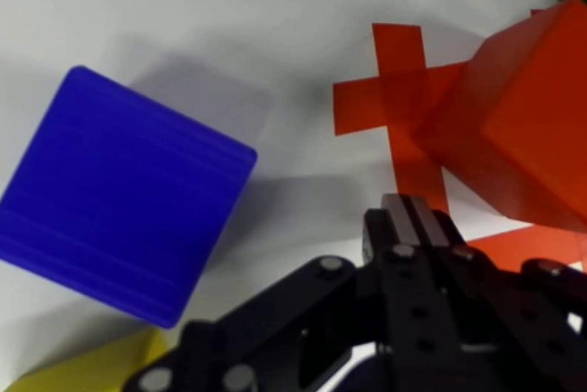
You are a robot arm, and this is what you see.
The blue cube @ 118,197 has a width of 4.9 cm.
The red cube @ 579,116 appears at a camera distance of 13.7 cm.
